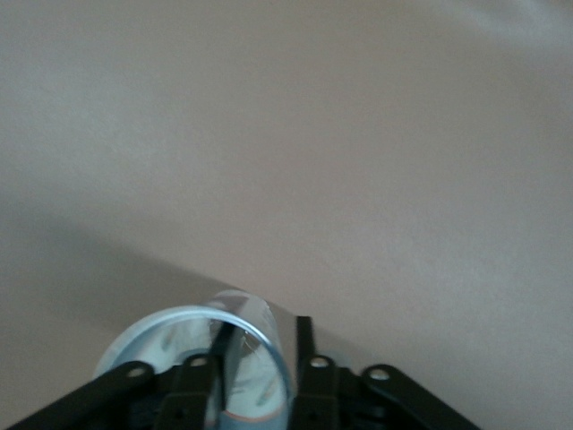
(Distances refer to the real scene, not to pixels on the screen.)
The direct distance between the point at (x=18, y=49) and the point at (x=437, y=236) works out to 456 millimeters.
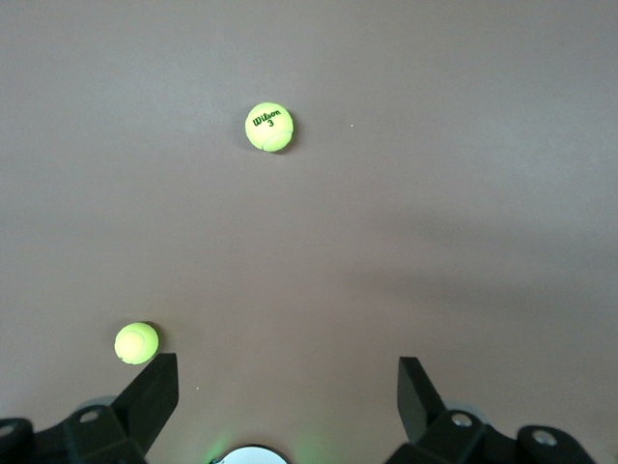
The direct distance between the point at (x=254, y=139) and the point at (x=428, y=419) works out to 479 millimeters.
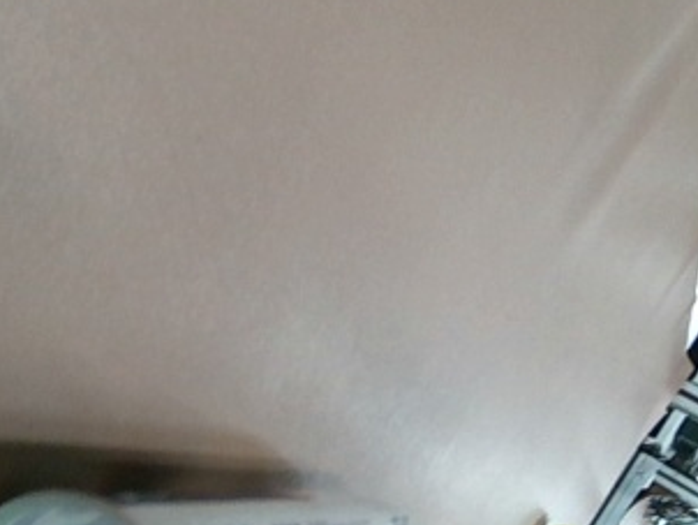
The direct distance between the point at (x=130, y=269) and the point at (x=248, y=89) works out to 55 millimeters.
